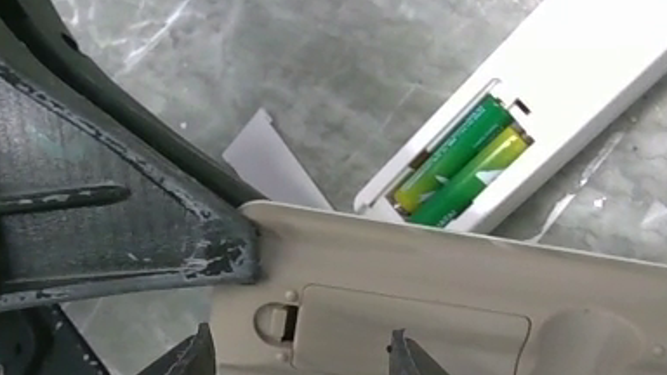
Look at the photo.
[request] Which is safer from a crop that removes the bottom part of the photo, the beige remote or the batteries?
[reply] the batteries
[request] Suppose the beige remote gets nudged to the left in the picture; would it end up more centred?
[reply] yes
